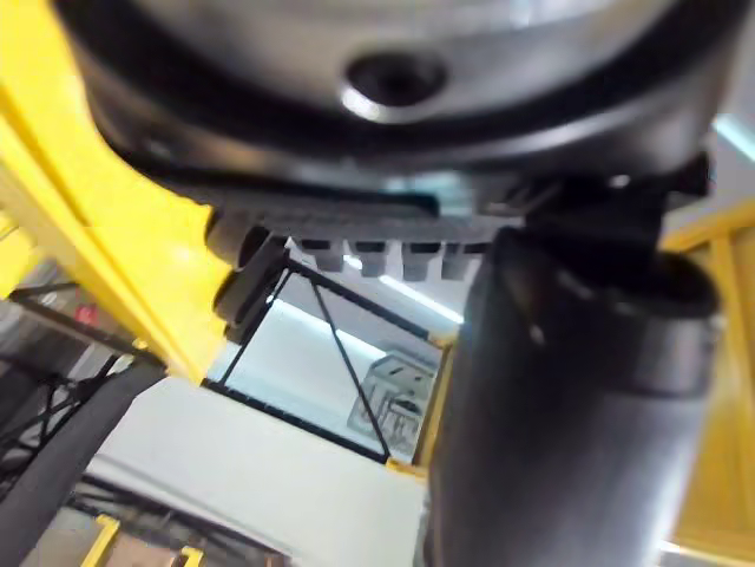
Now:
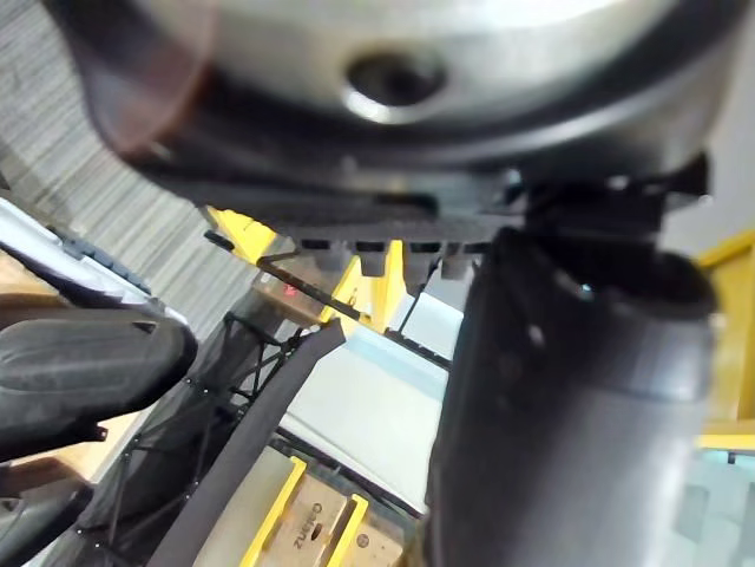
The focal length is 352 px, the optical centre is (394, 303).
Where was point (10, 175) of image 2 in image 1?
out of view
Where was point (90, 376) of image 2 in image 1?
out of view
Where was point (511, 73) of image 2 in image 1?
moved
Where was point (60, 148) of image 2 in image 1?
out of view
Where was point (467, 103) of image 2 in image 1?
moved
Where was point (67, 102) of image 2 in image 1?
out of view
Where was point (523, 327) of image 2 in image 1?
on the gripper
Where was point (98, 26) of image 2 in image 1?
on the gripper
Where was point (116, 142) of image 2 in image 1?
moved
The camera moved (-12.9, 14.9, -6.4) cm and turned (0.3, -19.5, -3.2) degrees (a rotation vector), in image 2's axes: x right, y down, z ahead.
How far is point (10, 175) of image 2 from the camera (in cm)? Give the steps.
Match in image 1: out of view, so can't triangulate
Depth ≈ 70.8 cm
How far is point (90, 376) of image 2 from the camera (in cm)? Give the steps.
Match in image 1: out of view, so can't triangulate
Depth ≈ 39.4 cm
